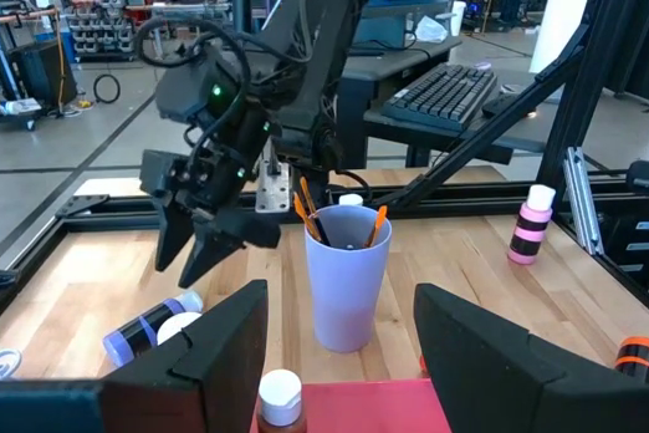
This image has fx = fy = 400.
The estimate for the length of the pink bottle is 0.103 m.
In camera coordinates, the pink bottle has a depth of 0.482 m.
